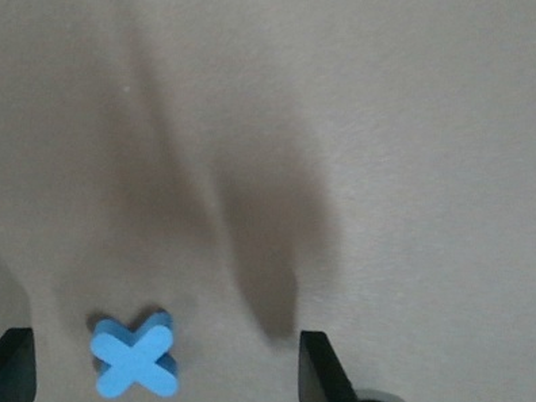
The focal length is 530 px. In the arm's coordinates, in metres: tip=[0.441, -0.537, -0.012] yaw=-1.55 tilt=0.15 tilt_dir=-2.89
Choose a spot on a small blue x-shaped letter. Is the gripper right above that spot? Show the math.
Small blue x-shaped letter: pixel (133, 358)
Where the gripper would land: (166, 366)
Gap right in the image ≈ -0.009 m
Gap up in the image ≈ 0.011 m
Image right, in the arm's axes = (cos(yaw), sin(yaw)) = (cos(-1.55), sin(-1.55)) = (0.021, -1.000)
Image up, in the arm's axes = (-sin(yaw), cos(yaw)) = (1.000, 0.021)
Move = gap right × image right + gap up × image up = -0.009 × (0.021, -1.000) + 0.011 × (1.000, 0.021) = (0.011, 0.009) m
Target = tip + move = (0.441, -0.537) + (0.011, 0.009) = (0.452, -0.528) m
Length of the move = √(0.011² + 0.009²) = 0.014 m
Lined up (within 0.02 m)? 0.014 < 0.02, so yes
